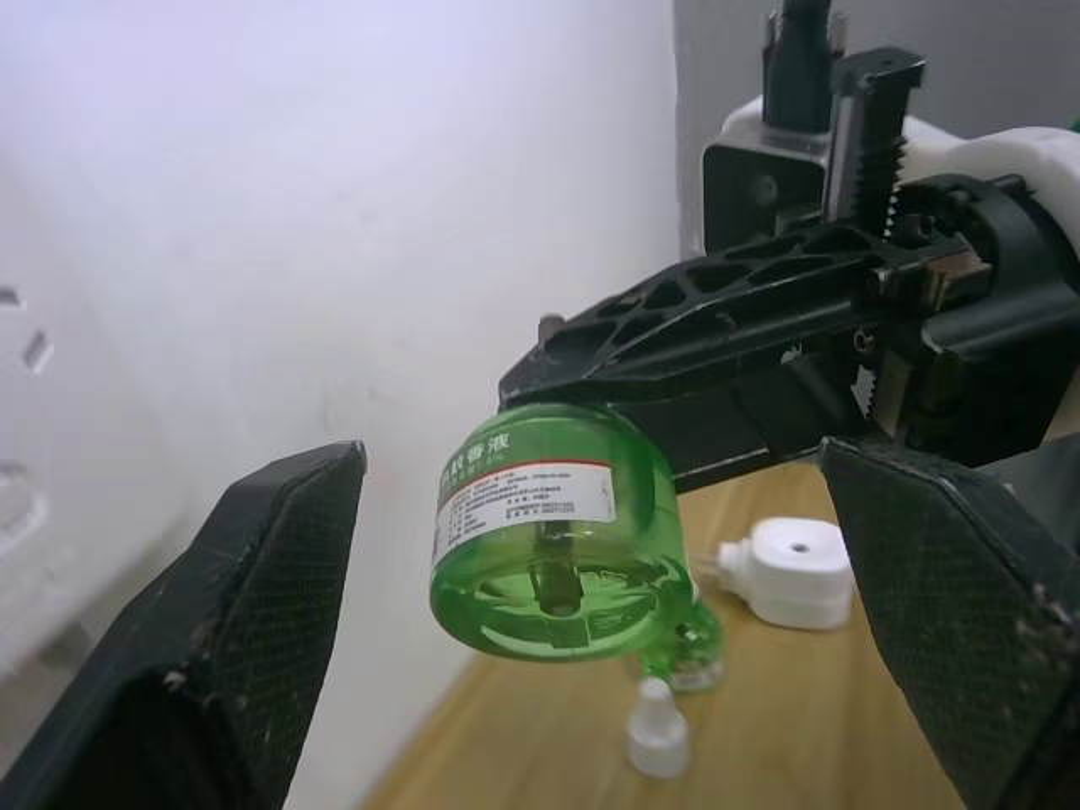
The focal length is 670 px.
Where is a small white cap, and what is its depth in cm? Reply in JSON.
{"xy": [658, 733], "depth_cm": 33.5}
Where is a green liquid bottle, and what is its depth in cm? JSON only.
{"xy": [561, 557], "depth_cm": 10.2}
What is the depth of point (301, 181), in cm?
33.3
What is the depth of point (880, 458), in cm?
8.7
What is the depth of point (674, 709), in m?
0.340
